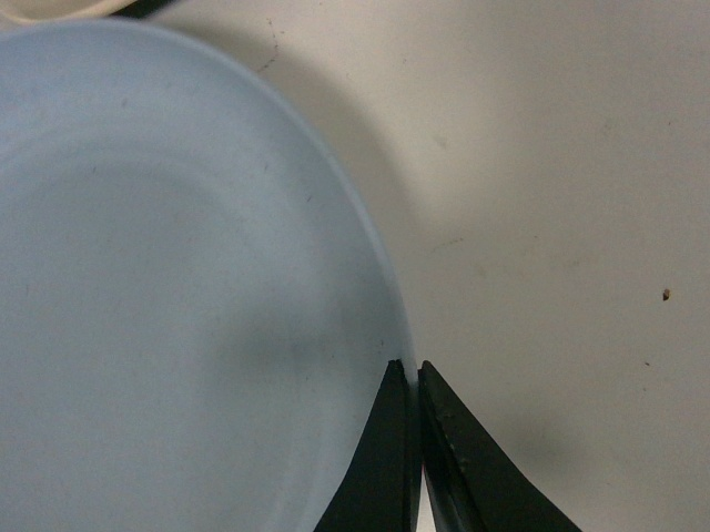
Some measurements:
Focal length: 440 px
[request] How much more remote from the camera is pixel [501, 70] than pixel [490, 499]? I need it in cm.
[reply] Approx. 6.5 cm
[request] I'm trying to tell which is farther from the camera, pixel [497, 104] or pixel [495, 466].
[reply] Pixel [497, 104]
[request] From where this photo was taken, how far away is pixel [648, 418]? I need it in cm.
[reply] Approx. 11.0 cm
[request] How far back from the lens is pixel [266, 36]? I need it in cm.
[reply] Approx. 14.3 cm
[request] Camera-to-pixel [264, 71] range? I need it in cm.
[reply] Approx. 14.1 cm
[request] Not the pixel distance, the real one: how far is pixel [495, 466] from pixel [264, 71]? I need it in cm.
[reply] Approx. 13.0 cm
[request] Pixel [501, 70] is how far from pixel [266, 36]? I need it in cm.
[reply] Approx. 7.5 cm
